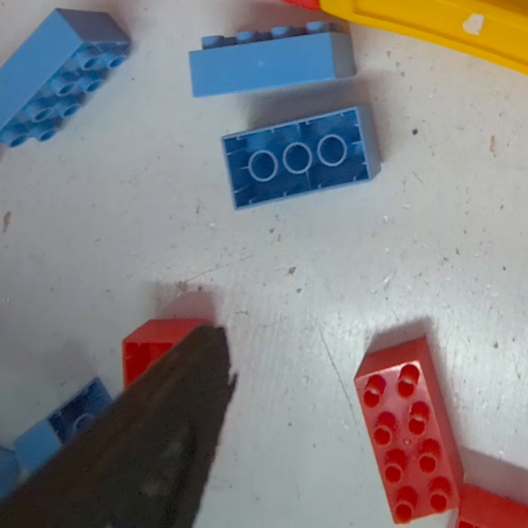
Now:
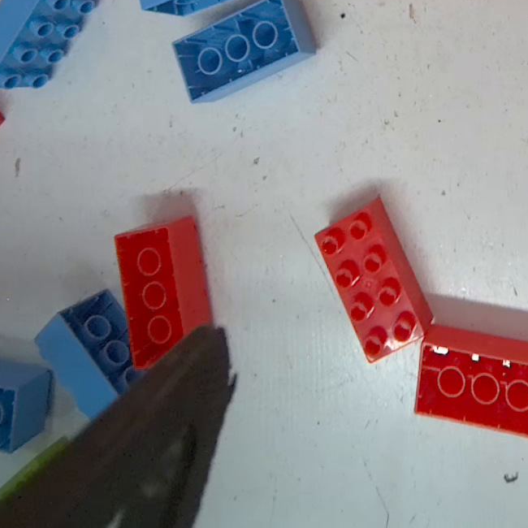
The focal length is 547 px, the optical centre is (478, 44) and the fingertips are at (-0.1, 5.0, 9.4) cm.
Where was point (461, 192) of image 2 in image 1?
[516, 348]
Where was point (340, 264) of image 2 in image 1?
[379, 416]
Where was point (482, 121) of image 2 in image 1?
out of view
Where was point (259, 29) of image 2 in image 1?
[326, 142]
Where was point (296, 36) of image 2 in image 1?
[367, 159]
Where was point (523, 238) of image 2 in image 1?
out of view
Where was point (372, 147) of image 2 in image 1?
[425, 281]
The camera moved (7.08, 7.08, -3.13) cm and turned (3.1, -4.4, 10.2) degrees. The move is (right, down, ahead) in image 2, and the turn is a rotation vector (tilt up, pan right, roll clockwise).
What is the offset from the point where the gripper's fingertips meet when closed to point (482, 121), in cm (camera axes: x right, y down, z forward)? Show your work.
Match in image 1: out of view, so can't triangulate
Estimated depth ≈ 28.0 cm
Right of the camera ≈ 0.2 cm
Down from the camera ≈ 3.7 cm
From the fingertips = (right, down, depth) − fingertips = (0.2, 3.7, 28.0) − (-0.1, 5.0, 9.4) = (0.3, -1.3, 18.6) cm
Between the fingers? no
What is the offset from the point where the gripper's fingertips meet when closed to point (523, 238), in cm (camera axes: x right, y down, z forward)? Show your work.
Match in image 1: out of view, so can't triangulate
Estimated depth ≈ 27.5 cm
Right of the camera ≈ 2.3 cm
Down from the camera ≈ 9.1 cm
From the fingertips = (right, down, depth) − fingertips = (2.3, 9.1, 27.5) − (-0.1, 5.0, 9.4) = (2.4, 4.1, 18.1) cm
Between the fingers? no
